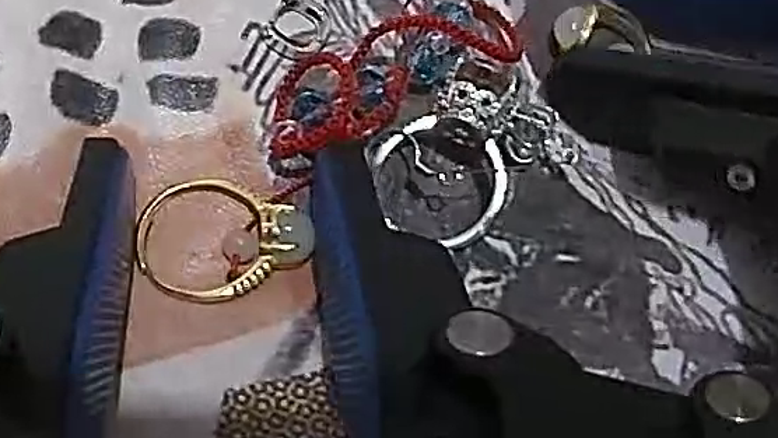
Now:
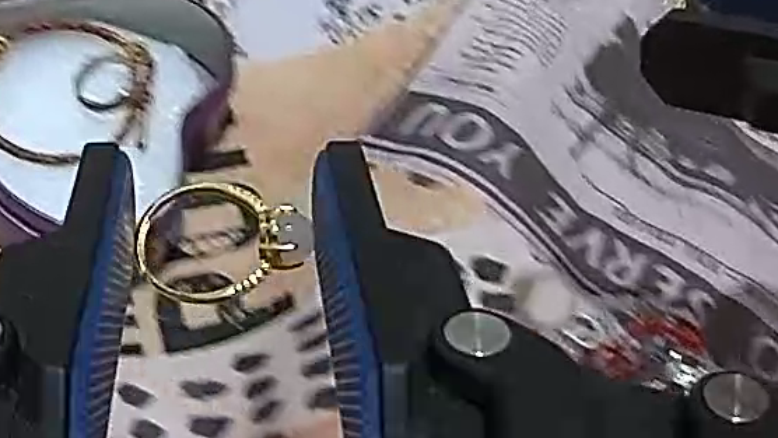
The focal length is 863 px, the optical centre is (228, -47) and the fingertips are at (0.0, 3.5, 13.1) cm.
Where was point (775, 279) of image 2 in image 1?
out of view
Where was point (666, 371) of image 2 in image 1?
[450, 103]
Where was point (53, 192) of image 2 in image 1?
out of view
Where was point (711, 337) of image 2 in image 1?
[531, 37]
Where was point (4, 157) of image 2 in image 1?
out of view
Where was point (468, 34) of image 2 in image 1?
out of view
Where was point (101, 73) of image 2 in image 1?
out of view
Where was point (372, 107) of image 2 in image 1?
out of view
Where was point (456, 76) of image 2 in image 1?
out of view
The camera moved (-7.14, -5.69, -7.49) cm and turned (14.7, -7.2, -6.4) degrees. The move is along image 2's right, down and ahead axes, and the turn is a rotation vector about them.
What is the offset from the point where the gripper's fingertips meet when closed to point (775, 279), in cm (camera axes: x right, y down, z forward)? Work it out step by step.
Match in image 1: out of view, so can't triangulate
Estimated depth ≈ 21.9 cm
Right of the camera ≈ 17.4 cm
Down from the camera ≈ 10.4 cm
From the fingertips = (right, down, depth) − fingertips = (17.4, 10.4, 21.9) − (0.0, 3.5, 13.1) = (17.4, 6.9, 8.8) cm
Is that point where the fingertips would close? no
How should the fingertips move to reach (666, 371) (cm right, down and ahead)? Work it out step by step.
Match in image 1: (450, 103)
Lens distortion: too large to triangulate
Estimated depth ≈ 19.4 cm
Right of the camera ≈ 12.0 cm
Down from the camera ≈ 11.5 cm
From the fingertips = (right, down, depth) − fingertips = (12.0, 11.5, 19.4) − (0.0, 3.5, 13.1) = (12.0, 8.0, 6.3) cm
Is that point where the fingertips would close? no
